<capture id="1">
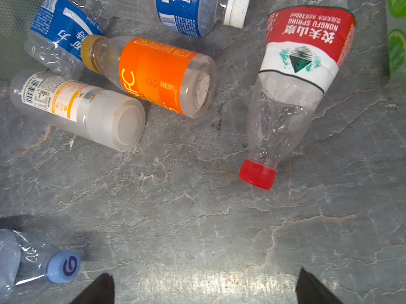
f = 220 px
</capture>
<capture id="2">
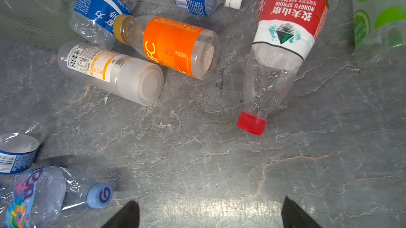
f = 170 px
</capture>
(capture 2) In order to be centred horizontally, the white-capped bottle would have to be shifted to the right.
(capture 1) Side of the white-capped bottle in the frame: left.
